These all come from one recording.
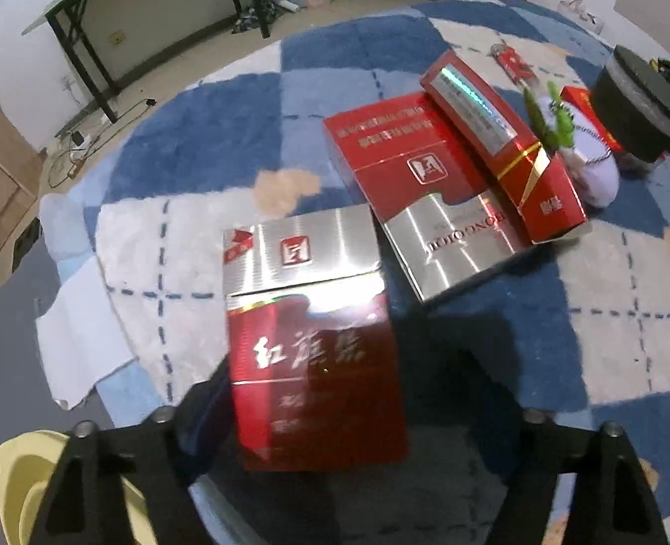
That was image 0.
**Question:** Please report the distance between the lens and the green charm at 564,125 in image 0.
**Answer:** I'd say 8.6 cm.

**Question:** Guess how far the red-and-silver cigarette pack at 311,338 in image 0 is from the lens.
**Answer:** Its depth is about 9.3 cm.

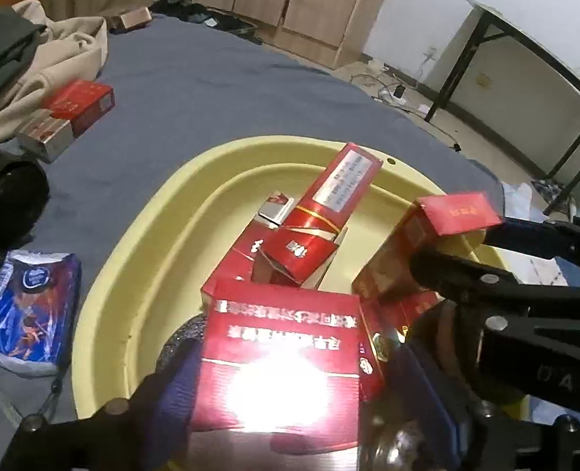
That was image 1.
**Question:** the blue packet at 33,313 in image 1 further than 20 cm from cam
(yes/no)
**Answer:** No

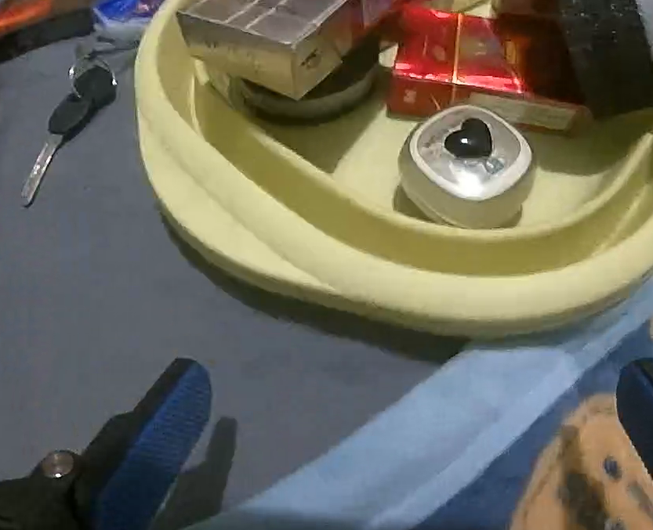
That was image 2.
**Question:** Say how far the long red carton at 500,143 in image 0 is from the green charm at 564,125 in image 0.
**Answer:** Around 3.4 cm, point to point.

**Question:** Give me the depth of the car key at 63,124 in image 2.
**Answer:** 20.6 cm or so.

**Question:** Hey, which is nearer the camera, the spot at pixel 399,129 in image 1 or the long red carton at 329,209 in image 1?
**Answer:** The long red carton at 329,209 in image 1 sits closer.

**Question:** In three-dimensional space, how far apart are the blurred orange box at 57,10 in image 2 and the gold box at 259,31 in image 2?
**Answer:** Just about 19.6 cm.

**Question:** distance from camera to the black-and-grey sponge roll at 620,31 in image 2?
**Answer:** It's about 13.1 cm away.

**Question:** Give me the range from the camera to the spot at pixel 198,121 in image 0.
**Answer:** About 16.7 cm.

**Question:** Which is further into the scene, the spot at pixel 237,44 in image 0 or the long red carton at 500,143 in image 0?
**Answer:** I'd go with the spot at pixel 237,44 in image 0.

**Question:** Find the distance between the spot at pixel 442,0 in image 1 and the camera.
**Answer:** Somewhere near 124.0 cm.

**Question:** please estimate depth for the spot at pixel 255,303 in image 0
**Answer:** I'd say 9.8 cm.

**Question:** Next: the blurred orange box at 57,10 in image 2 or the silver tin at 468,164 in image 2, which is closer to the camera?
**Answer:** The silver tin, I think.

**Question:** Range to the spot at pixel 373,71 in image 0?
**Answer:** The depth is 17.2 cm.

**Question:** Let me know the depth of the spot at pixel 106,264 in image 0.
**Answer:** Estimated at 13.9 cm.

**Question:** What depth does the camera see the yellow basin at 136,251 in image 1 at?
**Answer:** 14.1 cm from the camera.

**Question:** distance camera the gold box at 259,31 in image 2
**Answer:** 12.9 cm, roughly.

